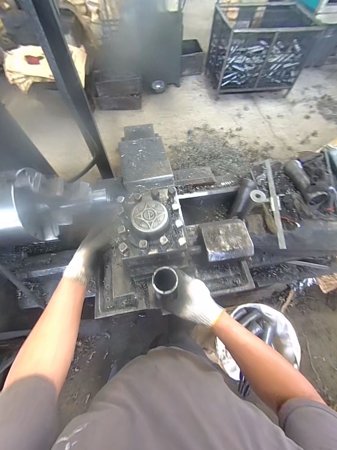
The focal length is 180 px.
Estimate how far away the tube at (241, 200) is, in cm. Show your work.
Edges: (250, 178), (236, 217)
Real size ≈ 17.2 cm
Size in pixels = √((250 − 236)² + (217 − 178)²) = 41 px
Distance = focal length × real size / size in pixels = 180 × 17.2 / 41 = 75.5 cm
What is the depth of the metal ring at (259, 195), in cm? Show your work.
Edges: (249, 196), (266, 196)
Real size ≈ 4.9 cm
Size in pixels = 266 − 249 = 17 px
Distance = focal length × real size / size in pixels = 180 × 4.9 / 17 = 51.9 cm
